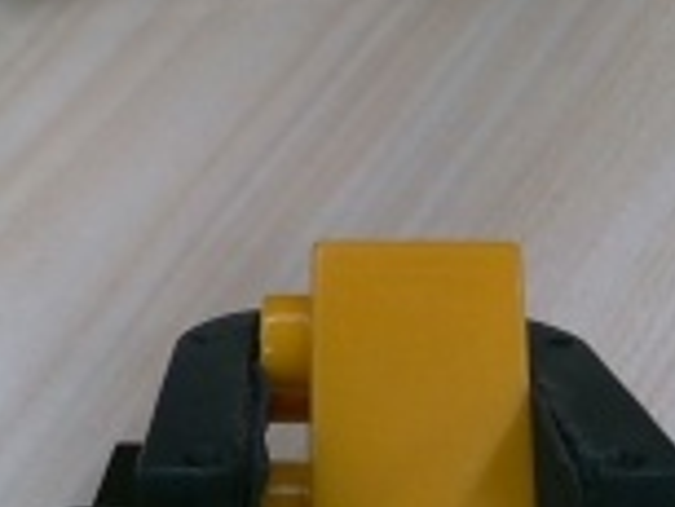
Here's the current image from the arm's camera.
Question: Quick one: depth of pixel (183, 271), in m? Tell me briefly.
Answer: Pixel (183, 271) is at a depth of 0.158 metres.

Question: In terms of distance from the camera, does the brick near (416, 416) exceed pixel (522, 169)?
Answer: no

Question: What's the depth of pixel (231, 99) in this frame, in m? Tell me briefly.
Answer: The z-distance from the camera to pixel (231, 99) is 0.172 metres.

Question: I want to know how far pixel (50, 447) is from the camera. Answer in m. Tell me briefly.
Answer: Looking through the camera, pixel (50, 447) is about 0.145 metres away.

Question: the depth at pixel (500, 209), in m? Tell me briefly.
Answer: In camera coordinates, pixel (500, 209) has a depth of 0.164 metres.

